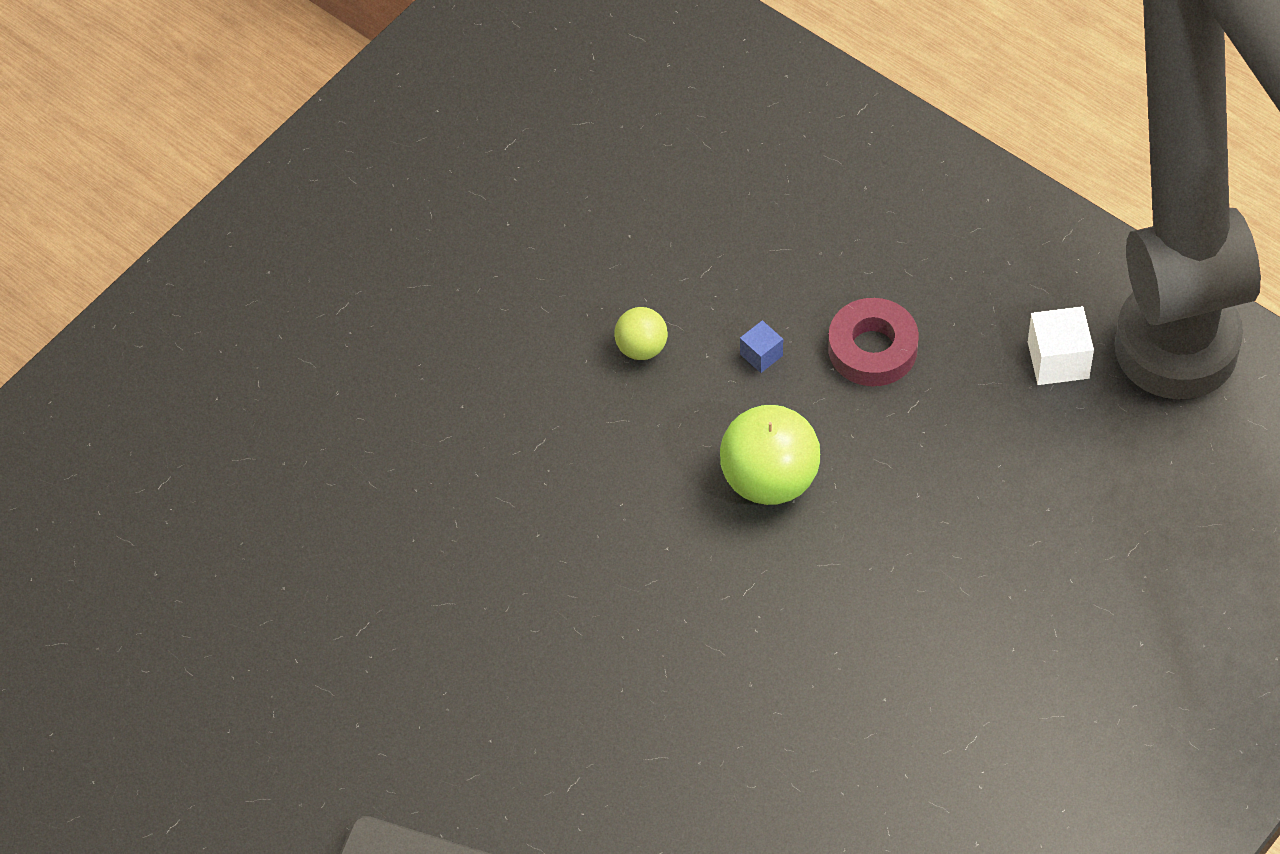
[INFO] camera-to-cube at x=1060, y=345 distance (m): 2.4
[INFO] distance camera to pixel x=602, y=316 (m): 2.5
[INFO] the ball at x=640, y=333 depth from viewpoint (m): 2.4
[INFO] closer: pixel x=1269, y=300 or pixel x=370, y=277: pixel x=370, y=277
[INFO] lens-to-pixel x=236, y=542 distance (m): 2.4
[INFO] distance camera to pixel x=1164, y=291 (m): 2.3
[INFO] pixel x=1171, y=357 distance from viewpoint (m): 2.4
